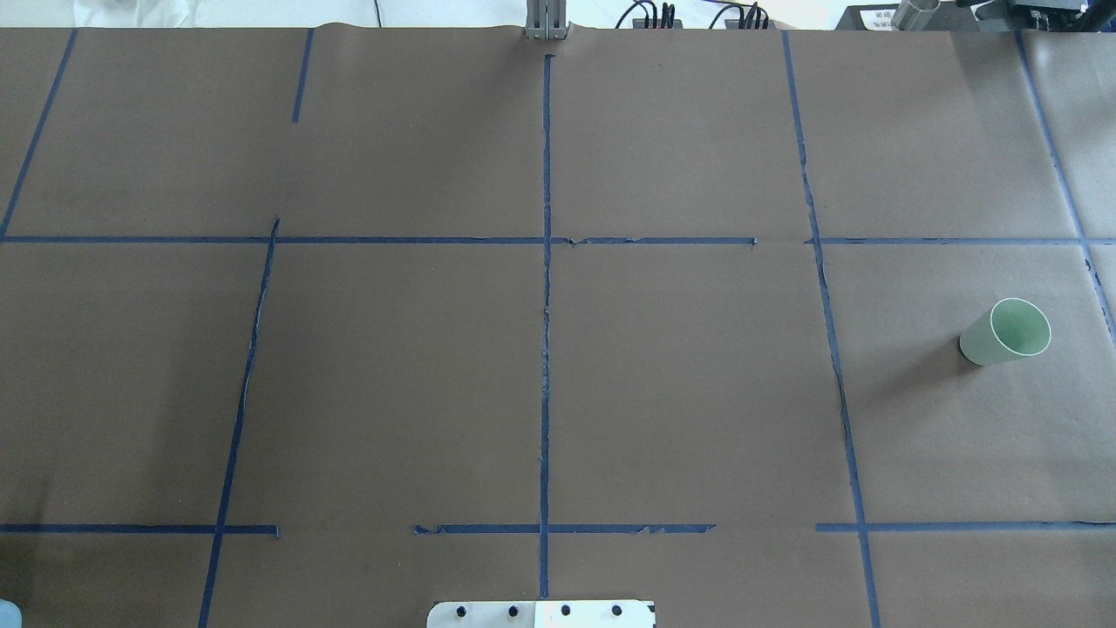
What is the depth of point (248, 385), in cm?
81.9
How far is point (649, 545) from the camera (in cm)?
75.3
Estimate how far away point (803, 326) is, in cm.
85.5
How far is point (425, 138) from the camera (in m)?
0.963
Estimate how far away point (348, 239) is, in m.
0.897
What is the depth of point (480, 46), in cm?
102.8
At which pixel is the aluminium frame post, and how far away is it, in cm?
(546, 19), 98.9 cm
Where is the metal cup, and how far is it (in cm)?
(913, 15), 106.8 cm
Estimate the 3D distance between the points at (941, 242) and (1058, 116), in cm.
33.5
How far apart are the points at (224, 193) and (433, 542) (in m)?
0.617
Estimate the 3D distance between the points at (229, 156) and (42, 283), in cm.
31.1
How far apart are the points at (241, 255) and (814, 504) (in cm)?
86.6
